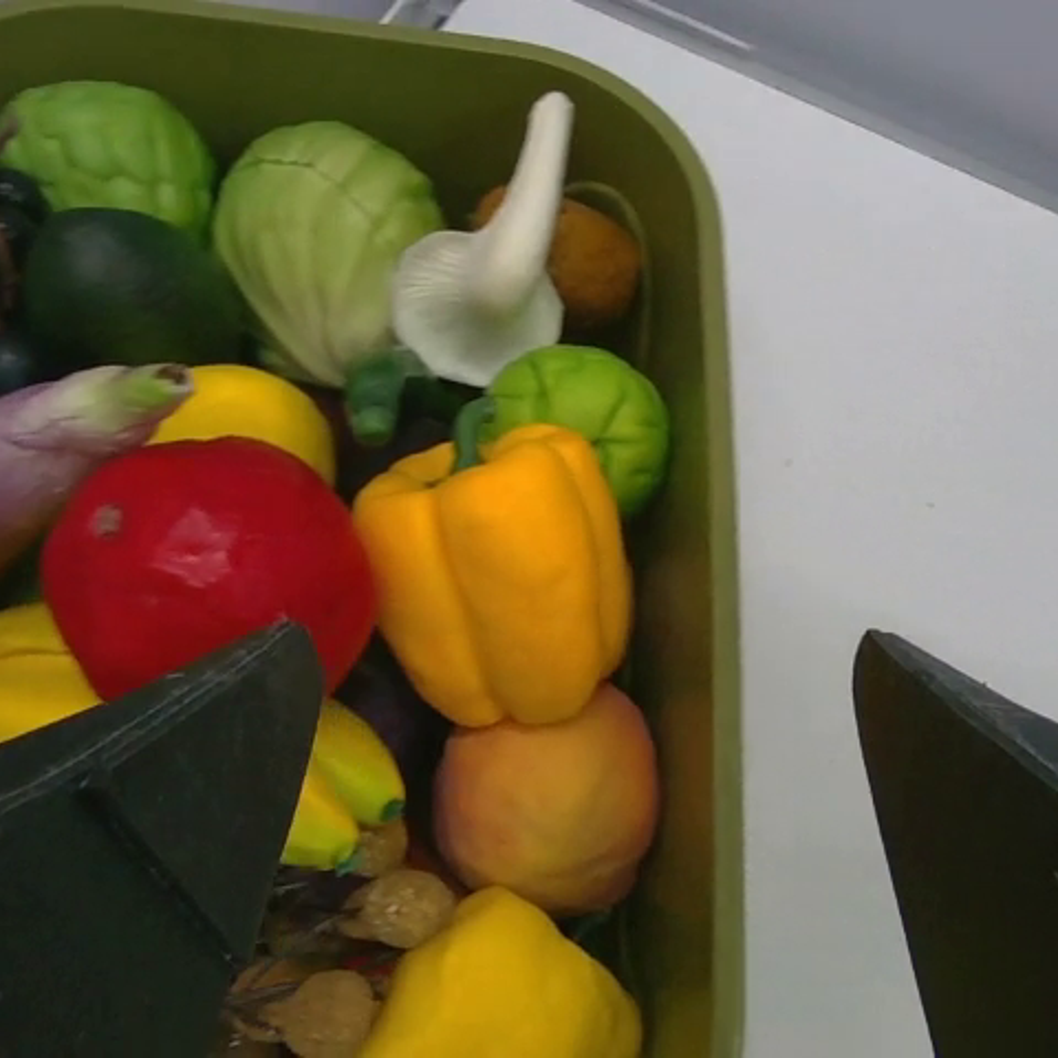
**1.9 inches wide hole, the peach at x=547, y=805 pass or not
Answer in JSON.**
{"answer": false}

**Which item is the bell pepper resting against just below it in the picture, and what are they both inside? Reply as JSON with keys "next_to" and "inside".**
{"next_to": "round peach-colored fruit", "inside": "green bin"}

**closer to camera: the item at x=208, y=563 or the white mushroom at x=492, y=276? Answer in JSON.**
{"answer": "item at x=208, y=563"}

**Now determine: the food at x=327, y=549 or the pale green cabbage at x=316, y=230, which is farther from the camera? Answer in JSON.**
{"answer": "pale green cabbage"}

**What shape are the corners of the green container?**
The corner that can be seen is smoothly rounded.

**Give the depth of the peach at x=547, y=805 relative to the camera. Answer in inches. Answer in JSON.**
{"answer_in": 10.8}

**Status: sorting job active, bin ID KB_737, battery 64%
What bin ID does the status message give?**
KB_737

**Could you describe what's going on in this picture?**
A green bin on a white surface is filled with colorful fruits and vegetables that look like play or artificial produce. Two dark gripper fingers reach in from the bottom, one over the bin and one over the white surface beside it.

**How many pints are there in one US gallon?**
There are 8 US pints in one US gallon.

